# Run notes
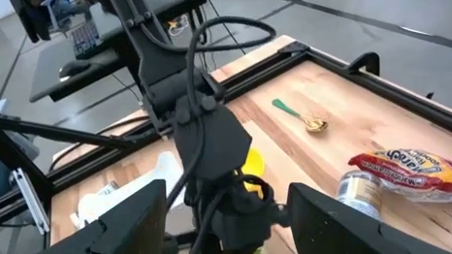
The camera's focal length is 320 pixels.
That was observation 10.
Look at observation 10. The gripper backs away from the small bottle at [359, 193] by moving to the left.
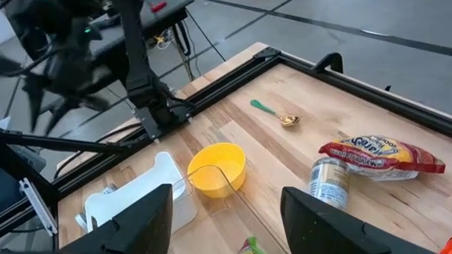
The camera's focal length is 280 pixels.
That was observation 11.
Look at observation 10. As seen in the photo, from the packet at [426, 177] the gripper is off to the left.
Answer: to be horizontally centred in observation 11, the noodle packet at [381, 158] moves left.
